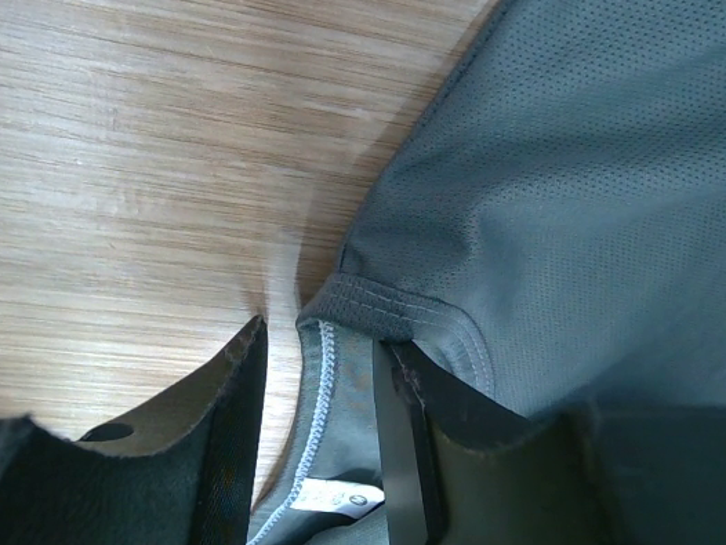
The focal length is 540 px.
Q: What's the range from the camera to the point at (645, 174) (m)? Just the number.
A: 0.130
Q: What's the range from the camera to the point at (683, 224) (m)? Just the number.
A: 0.149
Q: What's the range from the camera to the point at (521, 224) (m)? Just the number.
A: 0.136
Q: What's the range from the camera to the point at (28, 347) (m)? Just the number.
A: 0.144
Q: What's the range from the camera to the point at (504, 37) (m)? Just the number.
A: 0.109
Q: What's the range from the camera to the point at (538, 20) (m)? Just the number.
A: 0.108
